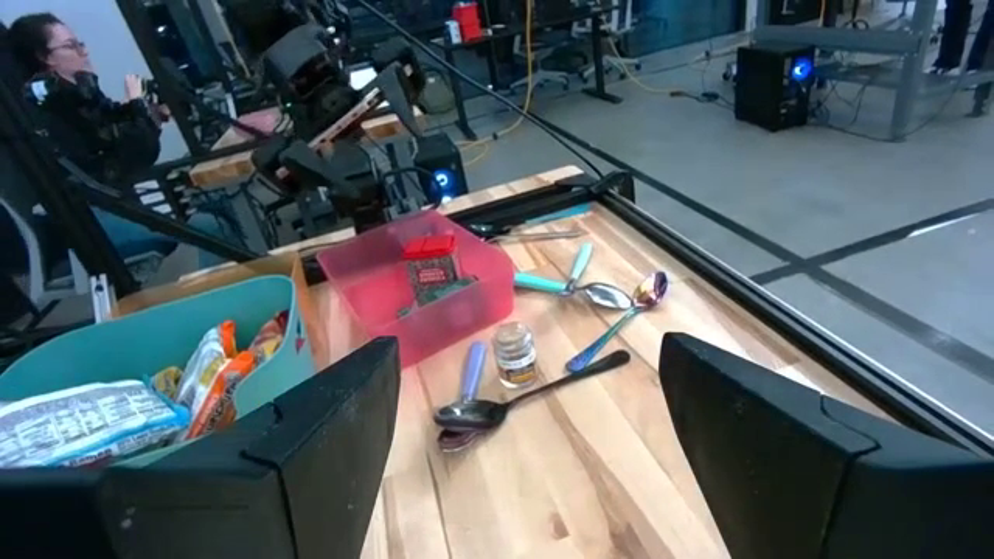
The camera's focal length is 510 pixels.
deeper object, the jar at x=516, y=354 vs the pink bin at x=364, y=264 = pink bin
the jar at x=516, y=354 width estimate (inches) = 1.6
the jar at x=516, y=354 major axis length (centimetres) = 6.3
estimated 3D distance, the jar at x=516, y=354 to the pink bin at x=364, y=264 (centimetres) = 34.4
